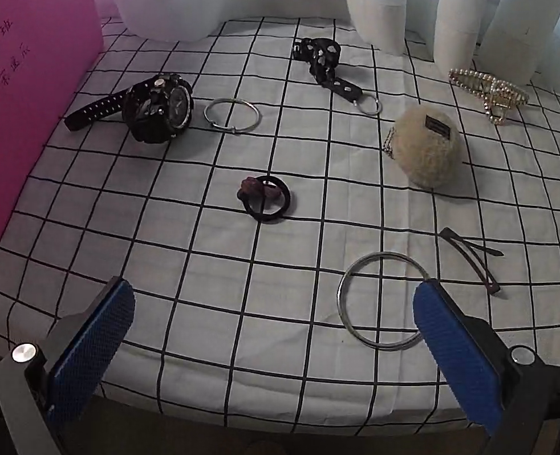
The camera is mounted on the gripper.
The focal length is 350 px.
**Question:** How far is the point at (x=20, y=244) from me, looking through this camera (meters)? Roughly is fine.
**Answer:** 0.25 meters.

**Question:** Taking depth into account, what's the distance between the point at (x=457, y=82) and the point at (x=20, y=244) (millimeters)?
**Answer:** 479 millimeters.

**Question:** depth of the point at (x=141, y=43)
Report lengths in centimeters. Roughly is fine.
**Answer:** 37 centimeters.

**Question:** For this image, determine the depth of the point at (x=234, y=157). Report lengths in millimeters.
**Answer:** 292 millimeters.

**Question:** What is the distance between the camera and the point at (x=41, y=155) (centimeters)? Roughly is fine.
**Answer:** 29 centimeters.

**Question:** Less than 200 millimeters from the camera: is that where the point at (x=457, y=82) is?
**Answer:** Nope.

